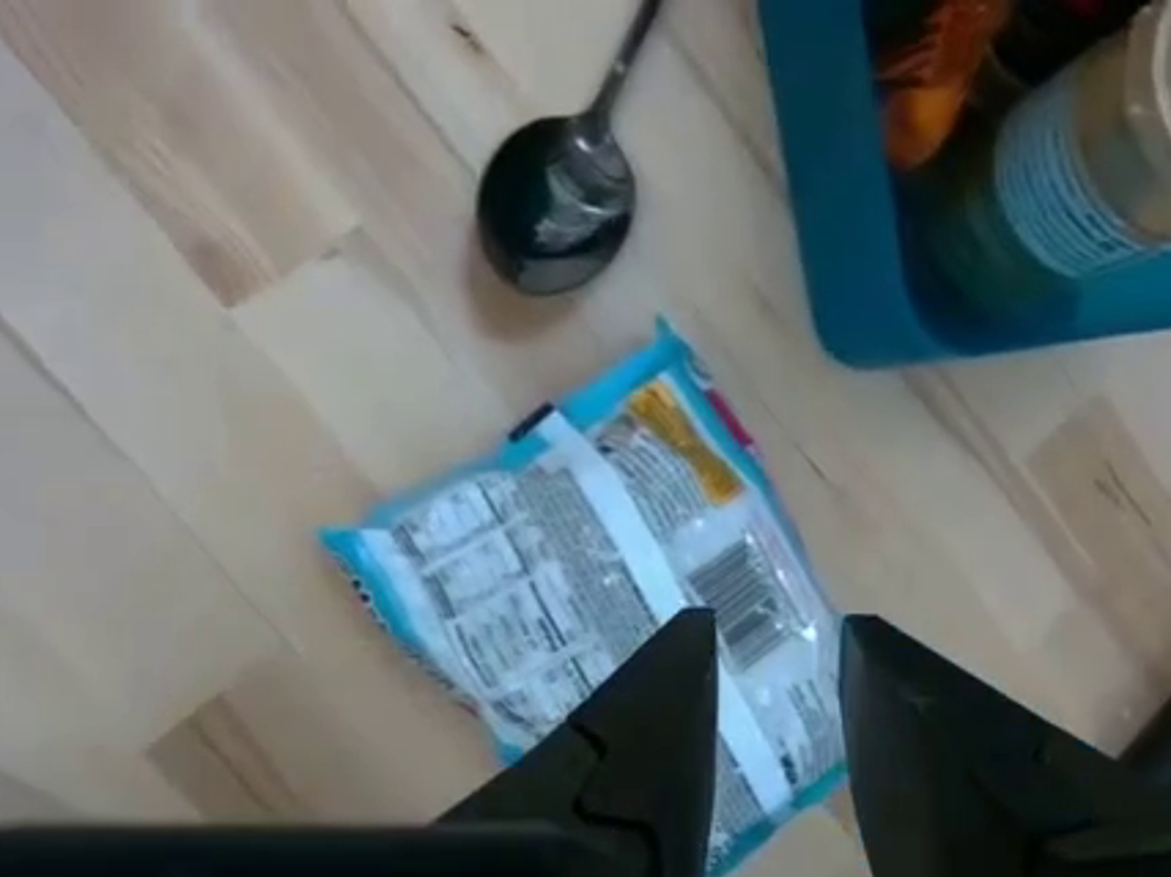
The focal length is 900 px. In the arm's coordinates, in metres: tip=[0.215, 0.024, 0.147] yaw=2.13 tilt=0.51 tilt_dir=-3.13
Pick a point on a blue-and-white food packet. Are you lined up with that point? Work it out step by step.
Blue-and-white food packet: pixel (585, 582)
Spot straight below the gripper: (604, 604)
Offset right in the picture ≈ -0.005 m
Offset up in the picture ≈ 0.005 m
Picture right, in the arm's axes = (cos(yaw), sin(yaw)) = (cos(2.13), sin(2.13)) = (-0.531, 0.848)
Picture up, in the arm's axes = (-sin(yaw), cos(yaw)) = (-0.848, -0.531)
Move = offset right × picture right + offset up × picture up = -0.005 × (-0.531, 0.848) + 0.005 × (-0.848, -0.531) = (-0.002, -0.007) m
Target = tip + move = (0.215, 0.024) + (-0.002, -0.007) = (0.213, 0.017) m
Length of the move = √((-0.002)² + (-0.007)²) = 0.007 m
Lined up (within 0.02 m)? 0.007 < 0.02, so yes
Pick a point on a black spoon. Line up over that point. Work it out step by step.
Black spoon: pixel (555, 190)
Spot straight below the gripper: (604, 604)
Offset right in the picture ≈ -0.013 m
Offset up in the picture ≈ 0.112 m
Picture right, in the arm's axes = (cos(yaw), sin(yaw)) = (cos(2.13), sin(2.13)) = (-0.531, 0.848)
Picture up, in the arm's axes = (-sin(yaw), cos(yaw)) = (-0.848, -0.531)
Move = offset right × picture right + offset up × picture up = -0.013 × (-0.531, 0.848) + 0.112 × (-0.848, -0.531) = (-0.088, -0.070) m
Target = tip + move = (0.215, 0.024) + (-0.088, -0.070) = (0.127, -0.046) m
Length of the move = √((-0.088)² + (-0.070)²) = 0.112 m
Lined up to begin with (within 0.02 m)? 0.112 ≥ 0.02, so no
